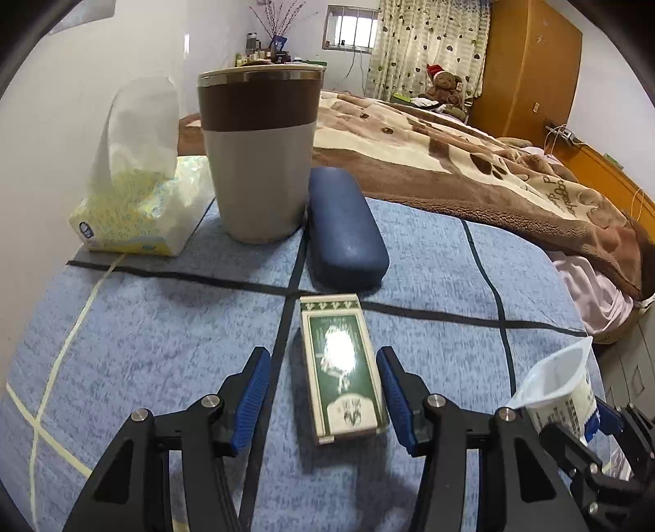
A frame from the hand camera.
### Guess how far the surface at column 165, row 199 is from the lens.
I'd say 15.2 cm.

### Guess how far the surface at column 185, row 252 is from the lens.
I'd say 18.0 cm.

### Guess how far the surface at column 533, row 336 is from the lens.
I'd say 15.3 cm.

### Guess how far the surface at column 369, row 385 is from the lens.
I'd say 9.7 cm.

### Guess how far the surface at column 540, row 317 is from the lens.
I'd say 16.7 cm.

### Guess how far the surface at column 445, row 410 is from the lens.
I'd say 6.9 cm.

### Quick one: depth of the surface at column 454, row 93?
About 153.8 cm from the camera.

